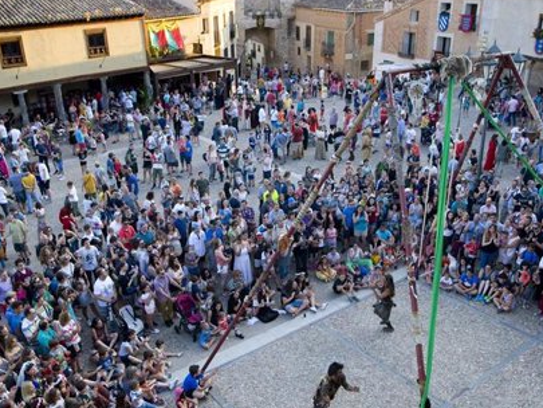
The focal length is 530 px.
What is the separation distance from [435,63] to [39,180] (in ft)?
50.1

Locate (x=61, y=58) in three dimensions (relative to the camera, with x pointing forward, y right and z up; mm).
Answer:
(27892, -11010, 7577)

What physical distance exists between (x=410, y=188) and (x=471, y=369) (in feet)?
22.9

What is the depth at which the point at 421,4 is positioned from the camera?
40231 mm

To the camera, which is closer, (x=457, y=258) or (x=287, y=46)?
(x=457, y=258)

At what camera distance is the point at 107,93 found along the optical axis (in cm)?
3045

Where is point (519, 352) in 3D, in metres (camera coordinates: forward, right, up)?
(11.12, 5.28, -3.16)

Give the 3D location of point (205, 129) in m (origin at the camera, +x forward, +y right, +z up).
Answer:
(28.70, -3.55, 3.99)

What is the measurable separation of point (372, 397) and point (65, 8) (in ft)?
86.0

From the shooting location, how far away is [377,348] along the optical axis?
11421 millimetres

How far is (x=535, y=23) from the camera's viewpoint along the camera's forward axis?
30.9 meters

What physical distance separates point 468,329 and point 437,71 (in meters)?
6.59

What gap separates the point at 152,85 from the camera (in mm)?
32238

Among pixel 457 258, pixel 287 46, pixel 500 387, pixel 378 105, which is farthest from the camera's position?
pixel 287 46

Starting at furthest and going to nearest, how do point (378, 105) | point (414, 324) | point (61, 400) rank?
point (378, 105) > point (61, 400) > point (414, 324)

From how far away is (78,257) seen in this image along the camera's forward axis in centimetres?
1270

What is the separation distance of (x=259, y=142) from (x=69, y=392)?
16.9 m

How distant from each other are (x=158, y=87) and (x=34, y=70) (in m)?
7.55

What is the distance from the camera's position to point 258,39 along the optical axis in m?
60.8

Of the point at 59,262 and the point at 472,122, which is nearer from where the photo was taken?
the point at 59,262

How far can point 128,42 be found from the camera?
30.1m

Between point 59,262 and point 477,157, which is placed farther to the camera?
point 477,157

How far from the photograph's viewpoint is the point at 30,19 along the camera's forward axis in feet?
86.6
